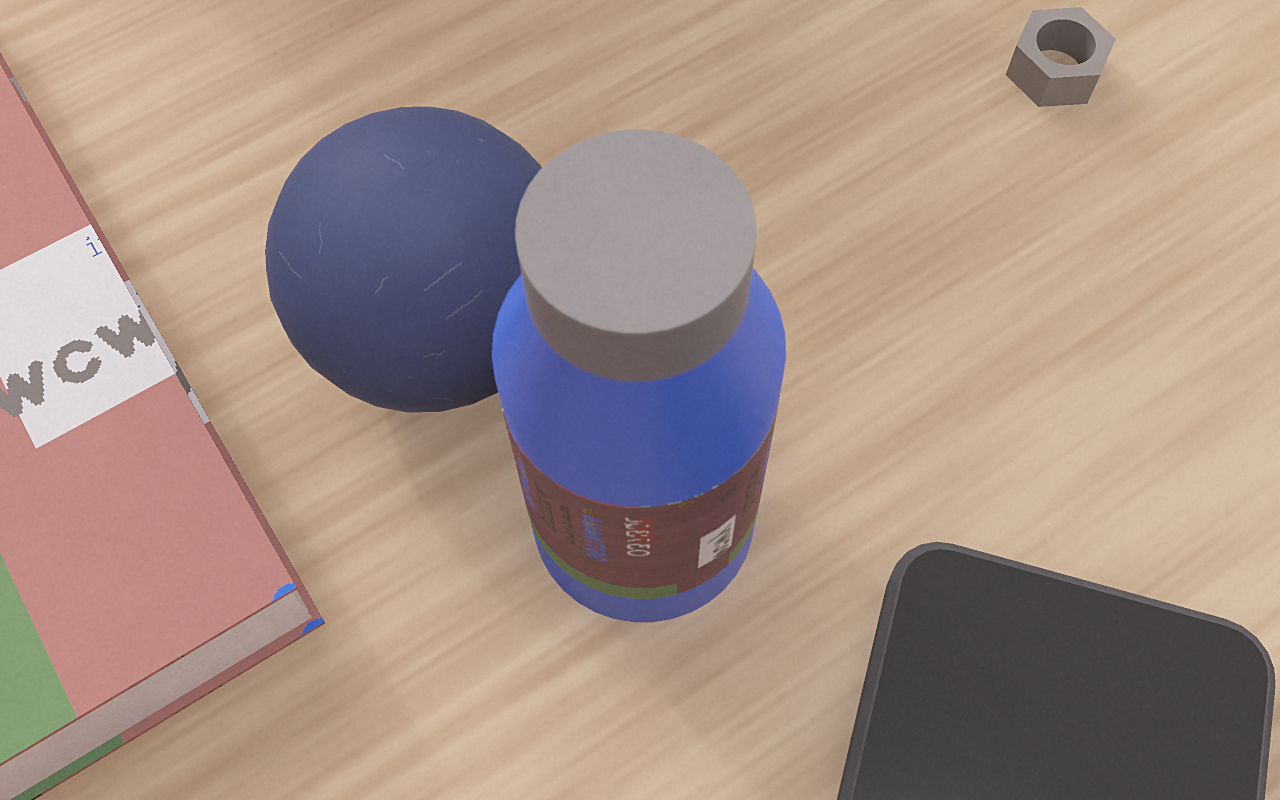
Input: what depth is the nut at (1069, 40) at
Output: 29.7cm.
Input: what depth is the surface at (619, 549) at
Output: 20.8cm.
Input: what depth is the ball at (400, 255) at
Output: 21.7cm.
